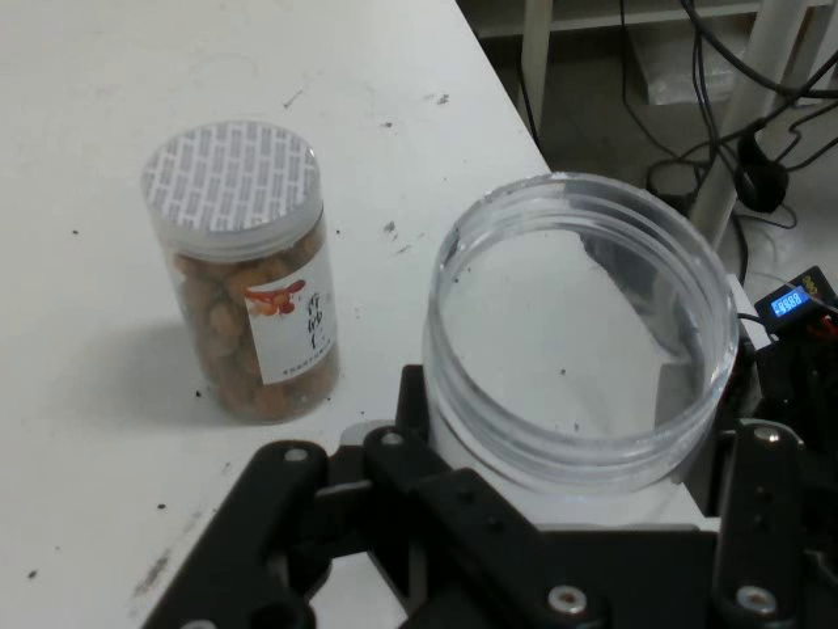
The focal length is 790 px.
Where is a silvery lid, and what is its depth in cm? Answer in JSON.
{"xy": [231, 189], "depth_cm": 28.6}
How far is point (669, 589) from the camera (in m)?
0.106
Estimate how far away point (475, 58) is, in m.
0.574
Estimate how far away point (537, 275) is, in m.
0.192
